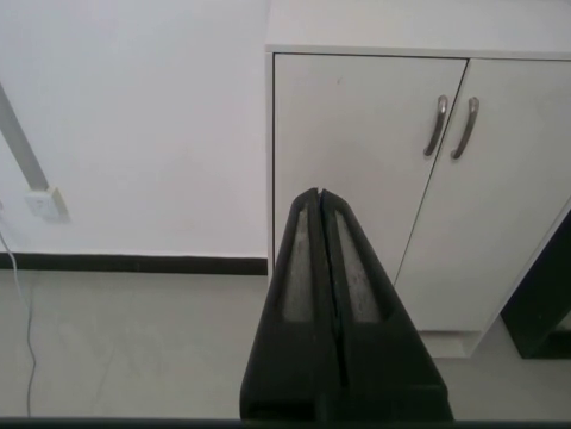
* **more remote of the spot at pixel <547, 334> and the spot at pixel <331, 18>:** the spot at pixel <547, 334>
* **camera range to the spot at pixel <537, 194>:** 70 cm
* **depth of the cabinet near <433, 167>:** 66 cm
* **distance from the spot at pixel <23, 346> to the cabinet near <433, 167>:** 117 cm
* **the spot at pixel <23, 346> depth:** 108 cm
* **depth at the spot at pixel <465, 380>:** 107 cm
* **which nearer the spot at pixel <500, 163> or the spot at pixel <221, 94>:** the spot at pixel <500, 163>
